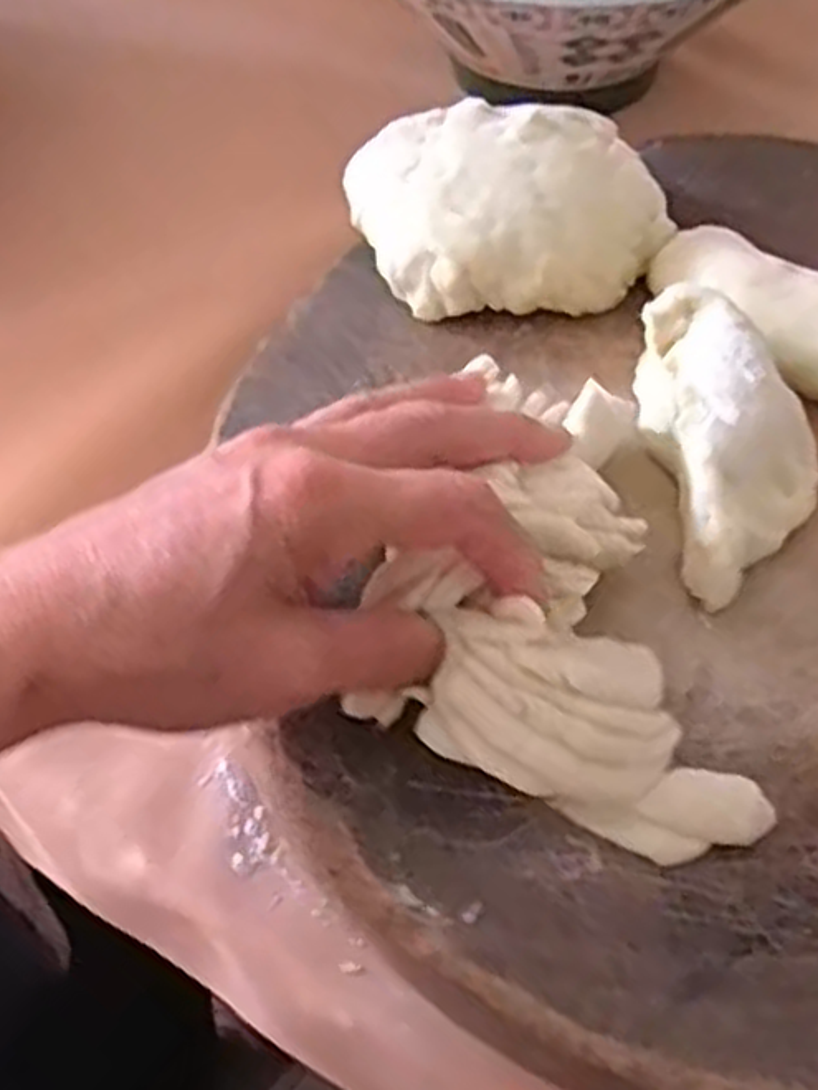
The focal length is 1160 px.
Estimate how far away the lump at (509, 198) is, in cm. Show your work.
Endpoints: (349, 212), (668, 212)
Real size: about 11.4 cm
Size in the image = 668 - 349 = 319 px
Distance = focal length * real size / size in the image = 1160 * 11.4 / 319 = 41.5 cm
